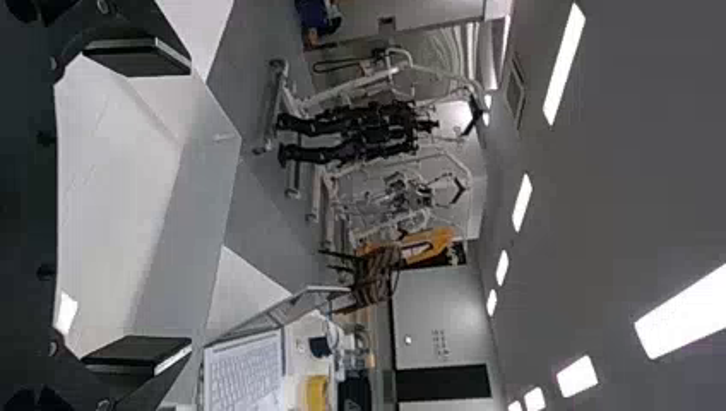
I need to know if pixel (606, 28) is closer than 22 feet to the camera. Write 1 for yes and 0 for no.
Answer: 1
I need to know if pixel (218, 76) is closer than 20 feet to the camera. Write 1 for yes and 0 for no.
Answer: 1
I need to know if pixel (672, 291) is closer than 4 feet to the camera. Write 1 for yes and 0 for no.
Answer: 0
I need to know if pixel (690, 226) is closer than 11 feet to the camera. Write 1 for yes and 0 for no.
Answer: 1
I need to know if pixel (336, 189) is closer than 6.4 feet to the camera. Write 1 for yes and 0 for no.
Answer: 0
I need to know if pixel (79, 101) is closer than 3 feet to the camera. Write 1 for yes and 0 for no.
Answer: 1
